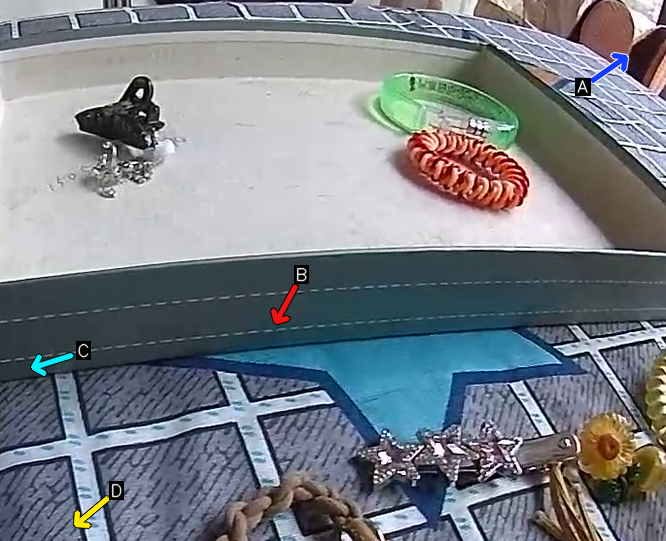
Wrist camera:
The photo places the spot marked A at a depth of 95 centimetres.
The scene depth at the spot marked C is 14 centimetres.
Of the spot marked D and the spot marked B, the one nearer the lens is the spot marked D.
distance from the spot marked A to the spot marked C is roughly 110 centimetres
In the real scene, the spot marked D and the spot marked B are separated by 7 centimetres, point to point.
